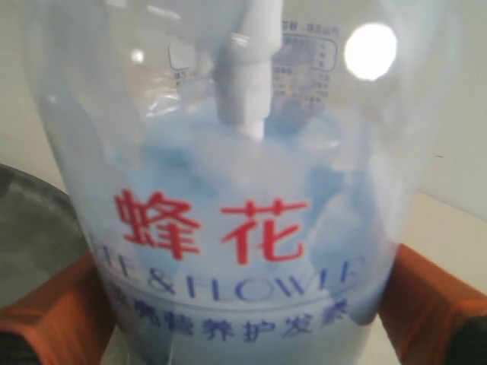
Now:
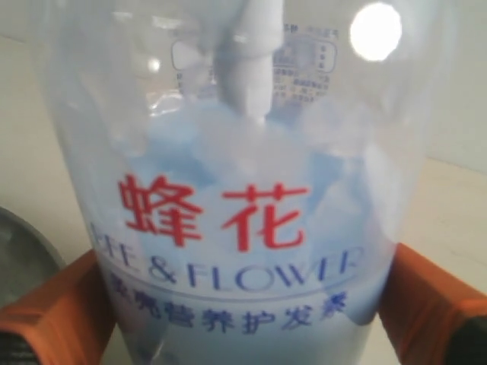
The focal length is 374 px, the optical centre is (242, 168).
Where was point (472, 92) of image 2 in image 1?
out of view
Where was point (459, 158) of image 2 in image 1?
out of view
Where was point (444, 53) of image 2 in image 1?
out of view
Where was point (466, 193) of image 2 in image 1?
out of view
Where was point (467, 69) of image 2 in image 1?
out of view
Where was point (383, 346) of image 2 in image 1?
out of view
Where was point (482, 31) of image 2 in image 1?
out of view
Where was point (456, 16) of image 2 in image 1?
out of view
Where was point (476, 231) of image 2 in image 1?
out of view
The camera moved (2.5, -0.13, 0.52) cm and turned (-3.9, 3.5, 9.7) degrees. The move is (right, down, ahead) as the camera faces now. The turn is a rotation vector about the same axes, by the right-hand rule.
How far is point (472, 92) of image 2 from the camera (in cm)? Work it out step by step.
Match in image 1: out of view, so can't triangulate
Estimated depth ~ 35.2 cm
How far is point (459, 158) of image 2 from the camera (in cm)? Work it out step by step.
Match in image 1: out of view, so can't triangulate
Estimated depth ~ 39.4 cm
